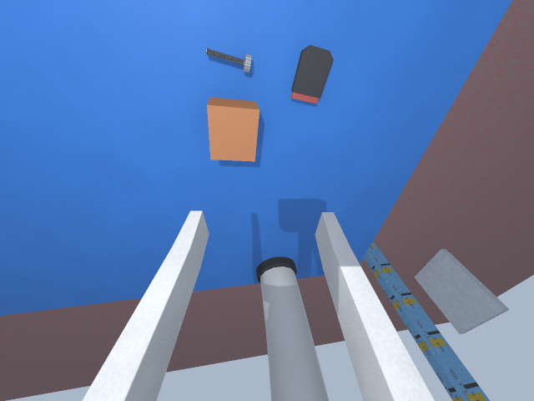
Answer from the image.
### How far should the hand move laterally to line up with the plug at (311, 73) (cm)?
From here, 5.1 cm to the right.

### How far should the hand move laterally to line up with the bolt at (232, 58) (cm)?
From here, 2.9 cm to the left.

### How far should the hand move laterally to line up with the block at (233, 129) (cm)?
From here, 3.1 cm to the left.

